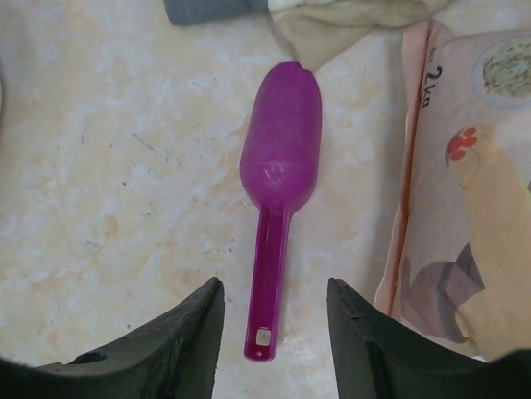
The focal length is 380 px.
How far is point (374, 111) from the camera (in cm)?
29.4
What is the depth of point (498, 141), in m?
0.20
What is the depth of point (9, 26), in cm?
33.7
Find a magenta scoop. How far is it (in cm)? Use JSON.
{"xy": [279, 159], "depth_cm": 26.3}
